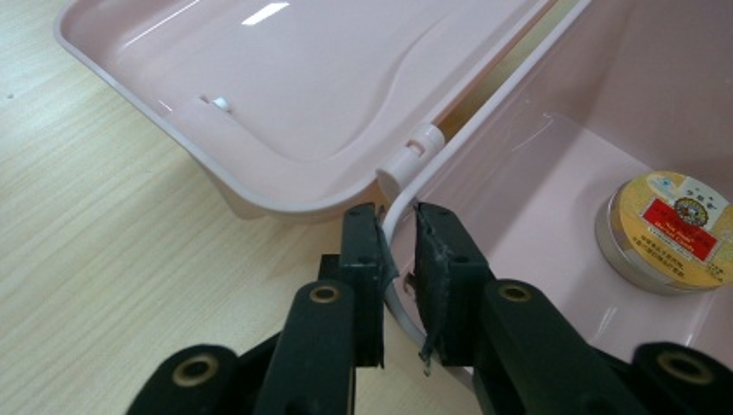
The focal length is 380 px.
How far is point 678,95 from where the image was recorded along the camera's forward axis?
208mm

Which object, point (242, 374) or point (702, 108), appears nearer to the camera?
point (242, 374)

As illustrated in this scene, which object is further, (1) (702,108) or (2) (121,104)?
(2) (121,104)

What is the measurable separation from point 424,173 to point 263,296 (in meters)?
0.15

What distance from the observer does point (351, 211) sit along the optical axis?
98 millimetres

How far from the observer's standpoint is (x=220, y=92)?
0.512ft

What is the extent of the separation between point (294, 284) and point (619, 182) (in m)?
0.22

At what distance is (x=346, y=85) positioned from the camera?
0.15 meters

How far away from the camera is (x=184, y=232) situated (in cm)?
22.3

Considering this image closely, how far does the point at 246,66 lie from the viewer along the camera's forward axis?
6.39 inches

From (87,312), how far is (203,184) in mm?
93

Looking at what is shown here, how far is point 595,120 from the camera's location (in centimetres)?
25.0

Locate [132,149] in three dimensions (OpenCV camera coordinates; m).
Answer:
(-0.153, -0.038, 0.243)

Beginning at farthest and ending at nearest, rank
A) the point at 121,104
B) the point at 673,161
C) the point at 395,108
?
the point at 121,104, the point at 673,161, the point at 395,108

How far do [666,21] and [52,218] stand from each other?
1.169 feet

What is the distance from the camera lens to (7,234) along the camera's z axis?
0.714ft

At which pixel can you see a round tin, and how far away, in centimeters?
(668, 234), 20.5 centimeters

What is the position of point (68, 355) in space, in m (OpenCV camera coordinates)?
(-0.155, 0.077, 0.194)
